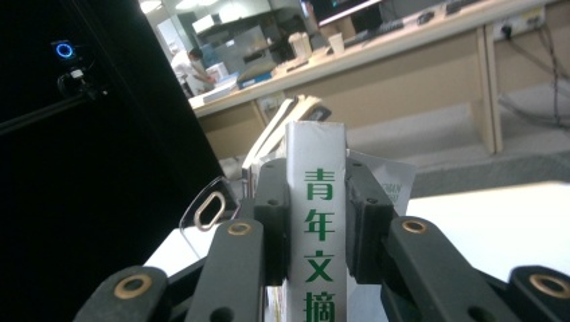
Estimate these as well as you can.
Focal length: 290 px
Which is further into the scene, point (231, 140) or point (410, 69)?
=> Point (231, 140)
Which is further into the scene, point (254, 35) or point (533, 128)?
=> Point (254, 35)
Which is further into the scene, point (14, 99) or point (549, 87)?
=> Point (549, 87)
Can you tell how far point (186, 200) is from the camera? In meters, please.
=> Approx. 1.73m
